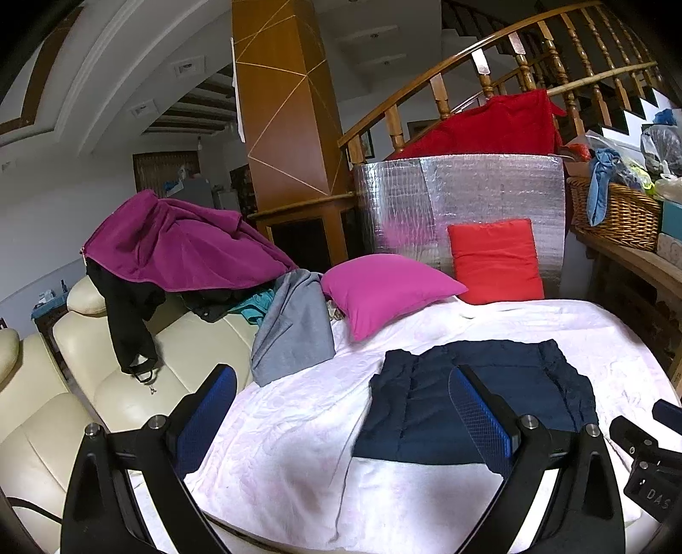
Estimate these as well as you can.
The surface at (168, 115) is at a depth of 252.7 cm.
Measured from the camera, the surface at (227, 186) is 484.2 cm away.
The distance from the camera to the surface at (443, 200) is 104.0 cm.
